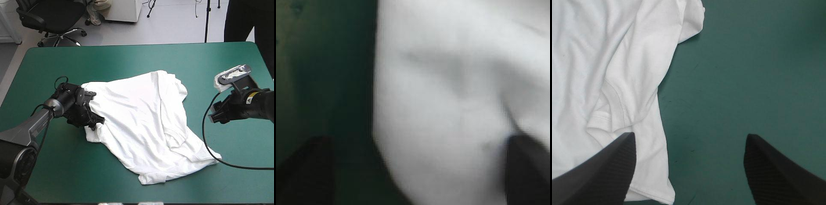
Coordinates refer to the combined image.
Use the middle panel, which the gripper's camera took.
the shirt @ column 485, row 50 depth (from camera) (centimetres) = 11
point column 411, row 84 ↔ the shirt @ column 485, row 50 distance (centimetres) = 2
closer: point column 545, row 164 or point column 444, row 188 = point column 545, row 164
point column 545, row 164–point column 444, row 188 distance (centimetres) = 4
